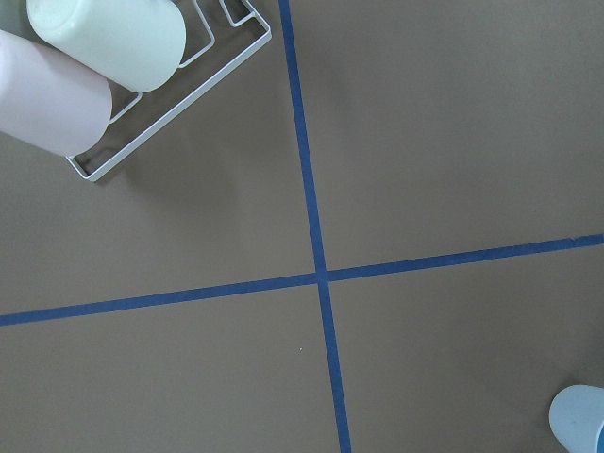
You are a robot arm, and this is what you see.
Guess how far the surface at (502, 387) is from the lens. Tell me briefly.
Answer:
0.396m or so.
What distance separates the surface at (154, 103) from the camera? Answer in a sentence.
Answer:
It's roughly 0.425m from the lens.
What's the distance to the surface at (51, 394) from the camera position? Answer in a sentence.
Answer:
I'd estimate 0.408m.
